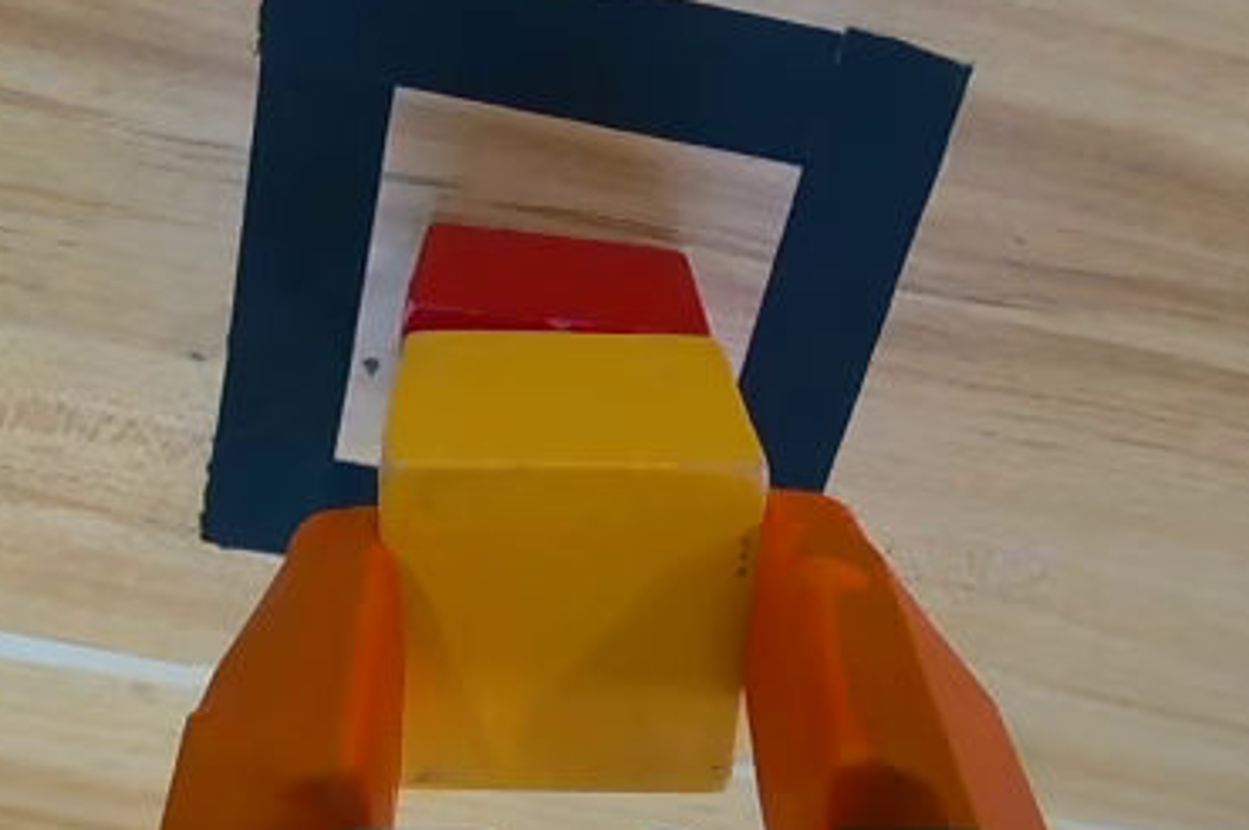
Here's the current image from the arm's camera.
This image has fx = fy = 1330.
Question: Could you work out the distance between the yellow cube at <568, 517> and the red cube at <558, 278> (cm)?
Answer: 6.2 centimetres

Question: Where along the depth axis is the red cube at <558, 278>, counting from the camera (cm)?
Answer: 18.6 centimetres

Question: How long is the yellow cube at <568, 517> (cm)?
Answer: 5.3 centimetres

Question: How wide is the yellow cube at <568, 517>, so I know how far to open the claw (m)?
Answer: 0.036 metres

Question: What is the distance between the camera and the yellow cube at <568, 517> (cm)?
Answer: 13.3 centimetres

